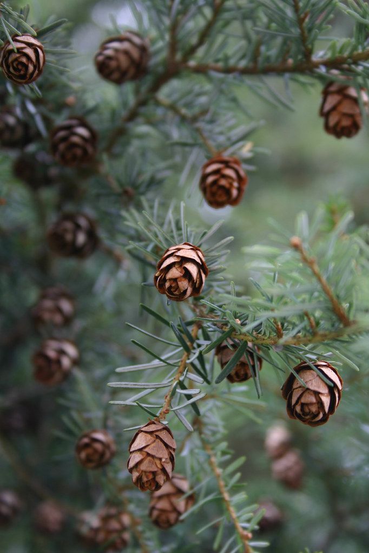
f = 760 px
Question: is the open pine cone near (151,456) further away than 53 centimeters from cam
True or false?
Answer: False.

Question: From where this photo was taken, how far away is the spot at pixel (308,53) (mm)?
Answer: 283 millimeters.

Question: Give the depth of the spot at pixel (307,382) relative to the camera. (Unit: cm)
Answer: 23.0 centimeters.

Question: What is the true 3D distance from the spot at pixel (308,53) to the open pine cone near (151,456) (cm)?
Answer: 15.9 centimeters.

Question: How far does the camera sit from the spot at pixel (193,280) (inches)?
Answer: 9.3 inches.

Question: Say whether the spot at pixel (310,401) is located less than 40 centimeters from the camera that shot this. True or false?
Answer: True.

